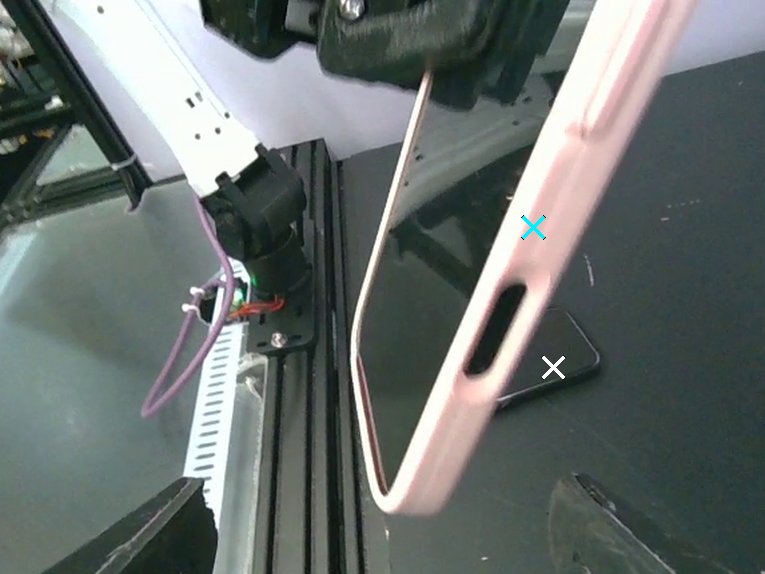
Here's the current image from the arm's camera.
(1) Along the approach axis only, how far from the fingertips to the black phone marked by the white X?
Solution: about 29.1 centimeters
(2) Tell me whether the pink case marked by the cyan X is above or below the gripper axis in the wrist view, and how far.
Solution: 5.1 centimeters up
